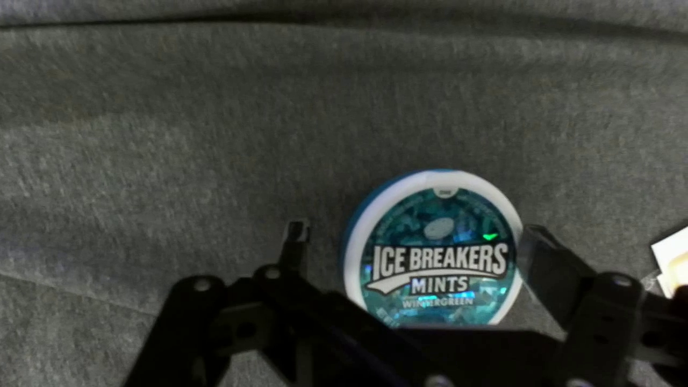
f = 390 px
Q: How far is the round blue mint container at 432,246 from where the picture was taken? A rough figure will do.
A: 16 cm
